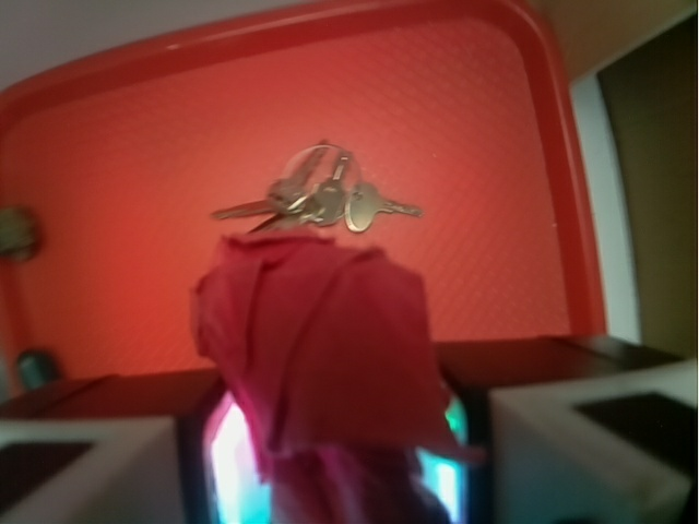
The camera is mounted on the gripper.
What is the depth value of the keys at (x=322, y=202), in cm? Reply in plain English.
Close to 23.8cm.
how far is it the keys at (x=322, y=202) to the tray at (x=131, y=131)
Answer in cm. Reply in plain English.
The distance is about 13.7cm.
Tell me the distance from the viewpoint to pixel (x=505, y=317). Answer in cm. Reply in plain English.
Roughly 24.4cm from the viewpoint.
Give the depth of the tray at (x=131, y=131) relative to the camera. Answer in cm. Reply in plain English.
About 23.4cm.
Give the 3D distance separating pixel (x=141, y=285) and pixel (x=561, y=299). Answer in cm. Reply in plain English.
I get 29.1cm.
